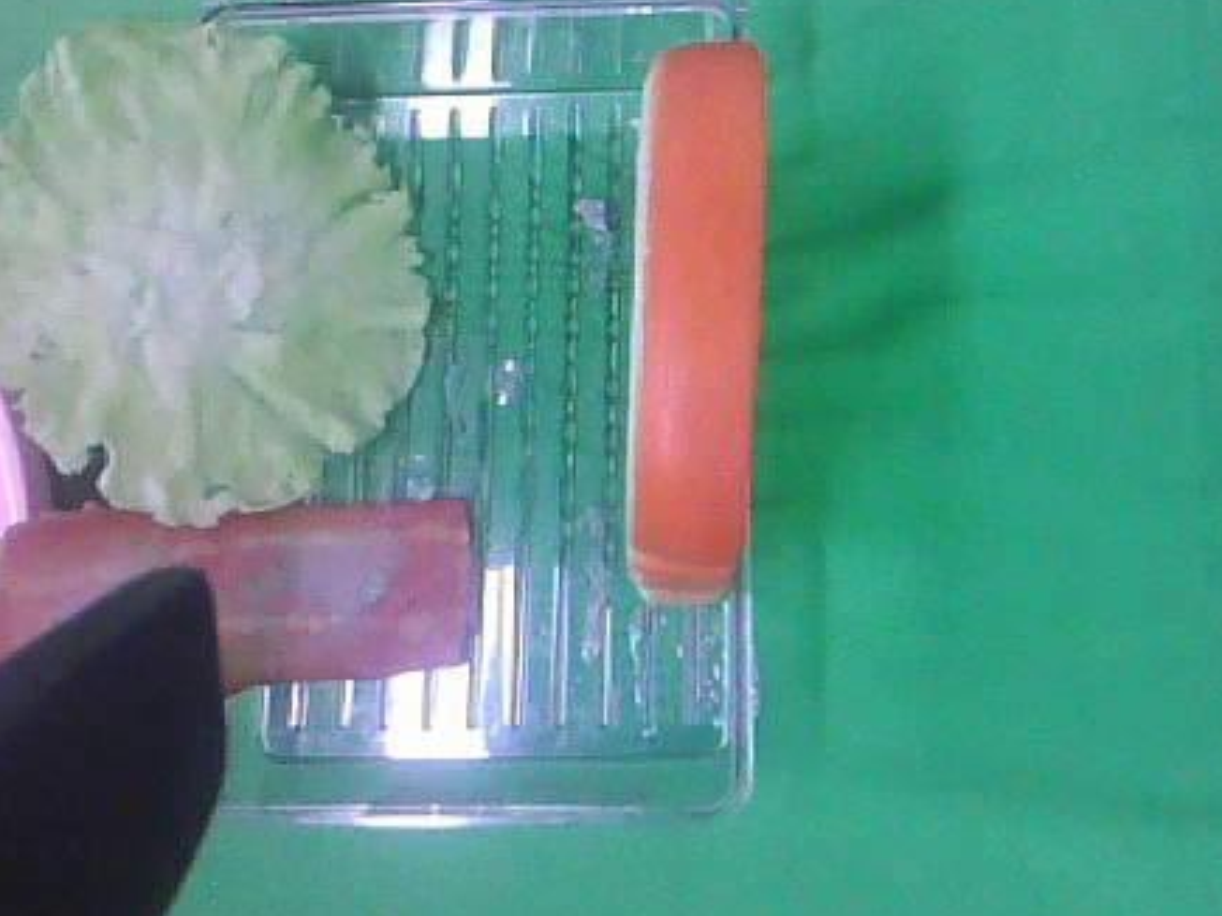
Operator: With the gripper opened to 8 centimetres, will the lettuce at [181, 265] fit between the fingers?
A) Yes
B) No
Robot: B
